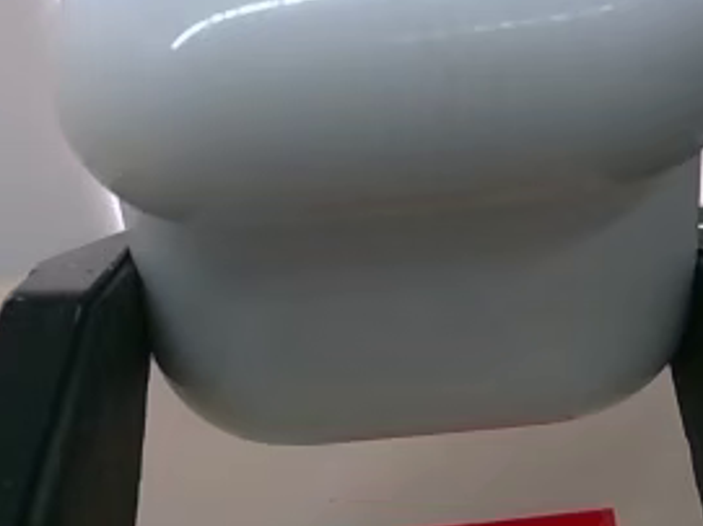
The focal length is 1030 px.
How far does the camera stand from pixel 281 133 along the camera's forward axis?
7.0 centimetres

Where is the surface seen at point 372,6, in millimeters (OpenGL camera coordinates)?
(1, 18, -70)

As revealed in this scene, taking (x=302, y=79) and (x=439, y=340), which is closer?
(x=302, y=79)

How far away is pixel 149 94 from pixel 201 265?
20mm

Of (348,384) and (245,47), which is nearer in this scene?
(245,47)

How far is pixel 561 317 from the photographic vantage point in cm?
8.9

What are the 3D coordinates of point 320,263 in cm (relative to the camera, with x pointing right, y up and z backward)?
(-0.3, 0.0, -8.6)

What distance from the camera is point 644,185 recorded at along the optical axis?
0.083 m

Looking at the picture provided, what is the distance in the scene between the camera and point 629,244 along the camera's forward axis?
85mm

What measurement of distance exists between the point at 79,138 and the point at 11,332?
0.63 inches

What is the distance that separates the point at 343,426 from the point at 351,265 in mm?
18

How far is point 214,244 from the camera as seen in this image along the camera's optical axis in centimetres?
8.5

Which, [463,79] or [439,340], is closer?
[463,79]

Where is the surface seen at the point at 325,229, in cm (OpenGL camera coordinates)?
(-0.2, 0.3, -8.4)

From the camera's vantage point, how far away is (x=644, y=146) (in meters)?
0.073

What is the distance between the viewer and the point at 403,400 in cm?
9.4

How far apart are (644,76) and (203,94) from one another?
30 millimetres

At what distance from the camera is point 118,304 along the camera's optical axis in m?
0.086

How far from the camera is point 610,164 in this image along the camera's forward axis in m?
0.073
